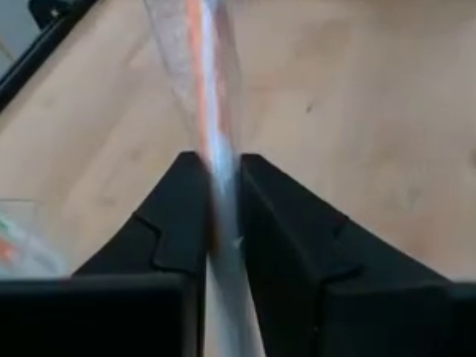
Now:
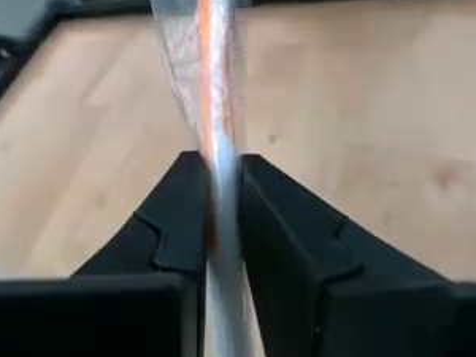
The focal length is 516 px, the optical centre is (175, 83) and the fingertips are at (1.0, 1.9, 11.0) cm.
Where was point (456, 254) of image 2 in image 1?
out of view
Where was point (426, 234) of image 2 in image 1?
[454, 212]
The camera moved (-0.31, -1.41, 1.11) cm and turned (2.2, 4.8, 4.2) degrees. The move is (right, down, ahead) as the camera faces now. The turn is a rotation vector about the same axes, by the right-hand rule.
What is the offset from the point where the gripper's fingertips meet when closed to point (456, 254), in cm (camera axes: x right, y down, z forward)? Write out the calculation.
In image 1: out of view, so can't triangulate
Depth by eye ≈ 30.7 cm
Right of the camera ≈ 16.9 cm
Down from the camera ≈ 10.3 cm
From the fingertips = (right, down, depth) - fingertips = (16.9, 10.3, 30.7) - (1.0, 1.9, 11.0) = (15.9, 8.4, 19.7) cm
Would closing now pinch that exact spot? no
